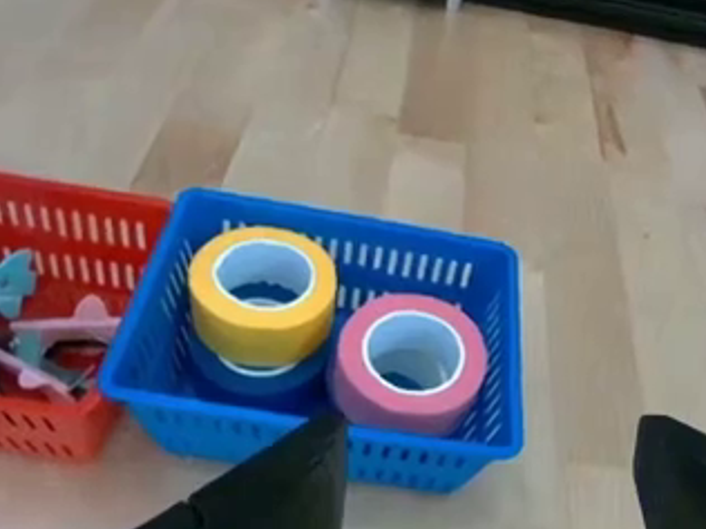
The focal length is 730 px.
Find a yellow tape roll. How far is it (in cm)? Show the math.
Pixel: (264, 333)
Opposite edges: (191, 295), (334, 295)
Apparent size = 334 - 191 = 143 px
True size ~ 5.8 cm
Depth = focal length * true size / apparent size = 730 * 5.8 / 143 = 29.6 cm
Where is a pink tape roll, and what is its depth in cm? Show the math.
Pixel: (412, 360)
Opposite edges: (335, 350), (483, 374)
Apparent size = sqrt((483 - 335)**2 + (374 - 350)**2) = 150 px
True size ~ 5.9 cm
Depth = focal length * true size / apparent size = 730 * 5.9 / 150 = 28.7 cm
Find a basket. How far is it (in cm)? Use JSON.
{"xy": [398, 257], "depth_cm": 33.9}
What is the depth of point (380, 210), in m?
0.423
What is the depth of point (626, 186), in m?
0.480
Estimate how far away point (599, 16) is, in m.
0.624
